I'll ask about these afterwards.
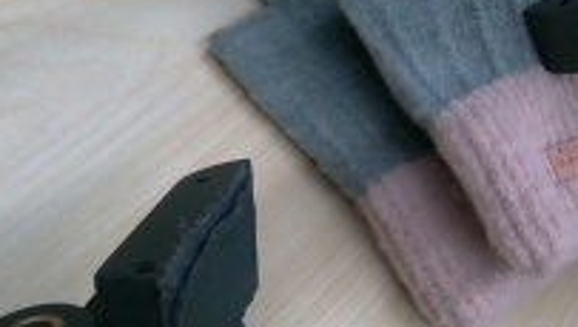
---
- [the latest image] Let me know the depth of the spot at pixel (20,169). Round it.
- The spot at pixel (20,169) lies at roughly 16 cm from the camera.
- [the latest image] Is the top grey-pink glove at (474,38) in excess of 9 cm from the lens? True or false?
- True
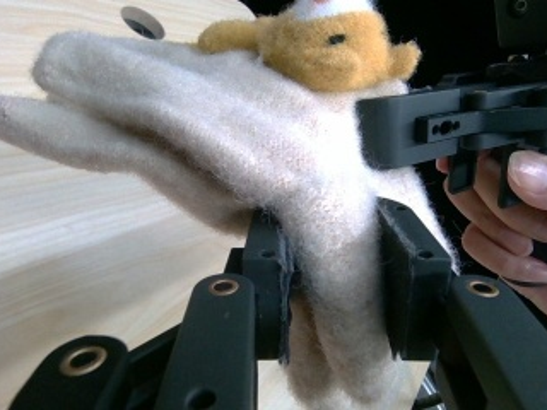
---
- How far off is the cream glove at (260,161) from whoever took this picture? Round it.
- Seen from the camera, the cream glove at (260,161) lies at a depth of 9 cm.
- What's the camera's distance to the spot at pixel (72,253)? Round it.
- Relative to the camera, the spot at pixel (72,253) sits at a depth of 26 cm.
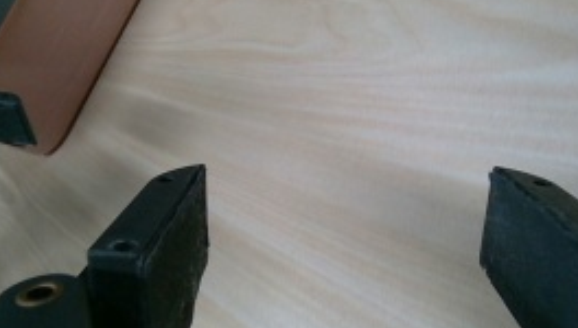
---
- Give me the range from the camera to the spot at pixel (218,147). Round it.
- The distance between the camera and the spot at pixel (218,147) comes out to 24 cm.
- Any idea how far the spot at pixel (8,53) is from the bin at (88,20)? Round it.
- The spot at pixel (8,53) and the bin at (88,20) are 6 cm apart.
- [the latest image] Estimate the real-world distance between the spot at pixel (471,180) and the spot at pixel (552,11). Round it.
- The spot at pixel (552,11) lies at a distance from the spot at pixel (471,180) of about 6 cm.
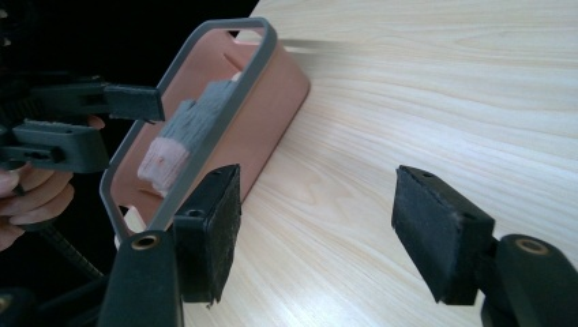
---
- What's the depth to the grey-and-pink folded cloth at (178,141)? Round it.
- The grey-and-pink folded cloth at (178,141) is at a depth of 33 cm.
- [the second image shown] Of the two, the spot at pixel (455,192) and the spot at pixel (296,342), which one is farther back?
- Between the spot at pixel (296,342) and the spot at pixel (455,192), the one that lies farther from the camera is the spot at pixel (455,192).
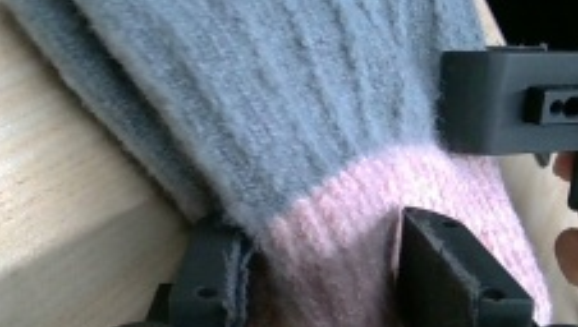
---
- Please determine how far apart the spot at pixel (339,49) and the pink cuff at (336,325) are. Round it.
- The straight-line distance between the spot at pixel (339,49) and the pink cuff at (336,325) is 5 cm.
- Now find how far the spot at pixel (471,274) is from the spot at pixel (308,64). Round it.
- The estimated distance from the spot at pixel (471,274) to the spot at pixel (308,64) is 5 cm.
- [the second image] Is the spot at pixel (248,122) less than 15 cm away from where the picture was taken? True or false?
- True
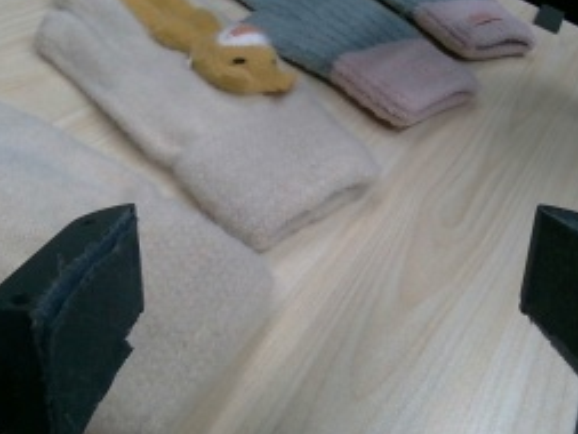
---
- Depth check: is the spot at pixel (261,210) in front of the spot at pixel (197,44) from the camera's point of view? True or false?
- True
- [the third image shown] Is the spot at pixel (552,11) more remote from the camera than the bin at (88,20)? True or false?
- False
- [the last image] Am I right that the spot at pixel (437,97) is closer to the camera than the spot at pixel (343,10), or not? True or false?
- True
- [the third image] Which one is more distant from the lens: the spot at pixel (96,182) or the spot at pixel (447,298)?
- Of the spot at pixel (96,182) and the spot at pixel (447,298), the one with the larger depth is the spot at pixel (96,182).
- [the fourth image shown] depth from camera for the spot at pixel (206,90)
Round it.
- The spot at pixel (206,90) has a depth from the camera of 39 cm.
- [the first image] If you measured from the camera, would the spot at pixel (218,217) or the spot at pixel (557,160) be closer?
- Between the spot at pixel (218,217) and the spot at pixel (557,160), the one more in the foreground is the spot at pixel (218,217).
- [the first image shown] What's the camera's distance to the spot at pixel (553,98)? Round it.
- The z-distance from the camera to the spot at pixel (553,98) is 17 cm.
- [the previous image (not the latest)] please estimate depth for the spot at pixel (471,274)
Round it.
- The photo places the spot at pixel (471,274) at a depth of 7 cm.
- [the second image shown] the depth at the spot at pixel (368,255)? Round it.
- The range from the camera to the spot at pixel (368,255) is 9 cm.
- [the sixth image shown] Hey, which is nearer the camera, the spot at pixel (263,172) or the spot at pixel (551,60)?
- Comparing how far the spot at pixel (263,172) and the spot at pixel (551,60) are from the camera, the nearer is the spot at pixel (263,172).
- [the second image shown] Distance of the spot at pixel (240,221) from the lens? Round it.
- The depth of the spot at pixel (240,221) is 10 cm.
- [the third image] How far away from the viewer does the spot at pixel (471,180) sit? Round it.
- The depth of the spot at pixel (471,180) is 15 cm.
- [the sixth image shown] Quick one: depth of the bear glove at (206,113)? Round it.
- From the lens, the bear glove at (206,113) is about 21 cm away.
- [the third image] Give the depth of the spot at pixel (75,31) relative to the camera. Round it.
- The spot at pixel (75,31) sits 35 cm from the camera.
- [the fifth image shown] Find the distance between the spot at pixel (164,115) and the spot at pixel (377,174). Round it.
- In the real scene, the spot at pixel (164,115) and the spot at pixel (377,174) are separated by 4 cm, point to point.
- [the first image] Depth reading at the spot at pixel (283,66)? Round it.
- The spot at pixel (283,66) is at a depth of 19 cm.
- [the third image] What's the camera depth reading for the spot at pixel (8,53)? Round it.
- Relative to the camera, the spot at pixel (8,53) sits at a depth of 32 cm.
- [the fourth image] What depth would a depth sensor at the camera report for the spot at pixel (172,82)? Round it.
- The camera sees the spot at pixel (172,82) at a depth of 42 cm.
